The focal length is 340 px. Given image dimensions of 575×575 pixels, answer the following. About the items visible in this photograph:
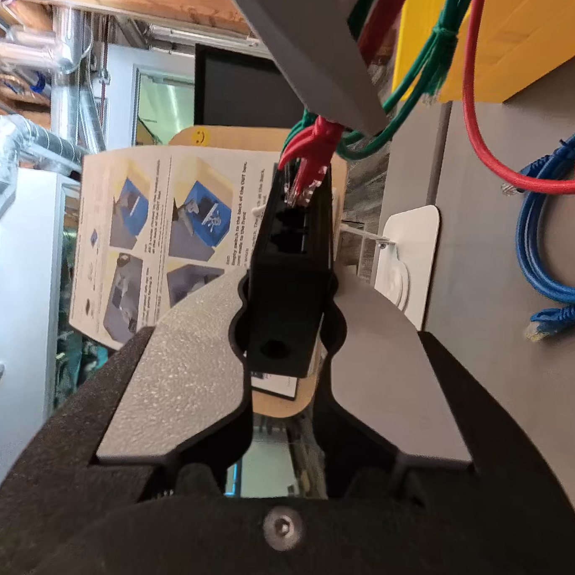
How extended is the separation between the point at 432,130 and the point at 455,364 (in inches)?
17.71

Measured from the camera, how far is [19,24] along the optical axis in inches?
111.69

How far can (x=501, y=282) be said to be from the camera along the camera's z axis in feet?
0.953

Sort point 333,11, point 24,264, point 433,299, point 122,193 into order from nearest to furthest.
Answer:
1. point 333,11
2. point 433,299
3. point 122,193
4. point 24,264

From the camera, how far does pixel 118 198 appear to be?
476 millimetres

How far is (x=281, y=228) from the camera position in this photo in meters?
0.110

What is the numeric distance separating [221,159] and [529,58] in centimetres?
30.4

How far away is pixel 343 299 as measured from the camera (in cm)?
10.5

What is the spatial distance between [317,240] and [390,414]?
0.057 metres

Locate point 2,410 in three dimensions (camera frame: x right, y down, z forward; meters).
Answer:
(-2.227, 0.961, 2.647)

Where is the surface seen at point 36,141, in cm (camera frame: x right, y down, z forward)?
(-183.4, -107.6, 249.2)

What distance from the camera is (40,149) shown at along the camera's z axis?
2.569 m

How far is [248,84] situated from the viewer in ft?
2.814

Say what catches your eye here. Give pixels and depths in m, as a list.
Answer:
- switch (288, 280): 0.100 m

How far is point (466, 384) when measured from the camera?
0.255ft

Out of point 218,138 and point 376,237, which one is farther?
point 376,237

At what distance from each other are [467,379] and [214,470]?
0.061m

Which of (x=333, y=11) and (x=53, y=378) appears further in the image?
(x=53, y=378)
